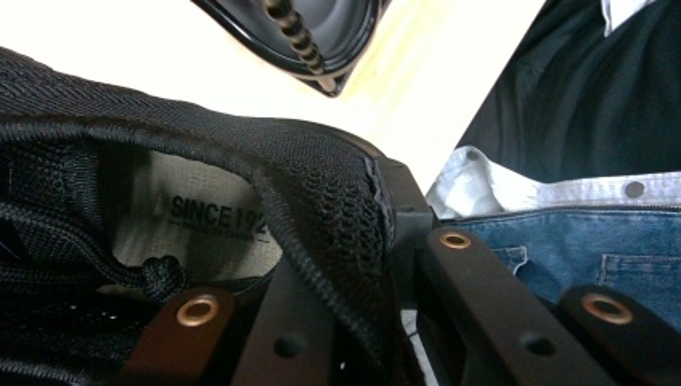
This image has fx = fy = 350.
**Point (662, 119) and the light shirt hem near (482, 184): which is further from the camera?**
The light shirt hem near (482, 184) sits farther back.

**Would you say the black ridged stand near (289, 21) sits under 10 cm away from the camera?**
no

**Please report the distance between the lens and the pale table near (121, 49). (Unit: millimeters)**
Looks like 434 mm.

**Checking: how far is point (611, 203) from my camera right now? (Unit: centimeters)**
Point (611, 203) sits about 37.8 cm away.

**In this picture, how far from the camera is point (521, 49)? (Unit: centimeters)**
I'd say 45.7 cm.

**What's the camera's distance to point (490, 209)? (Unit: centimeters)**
Roughly 46.3 cm from the viewpoint.

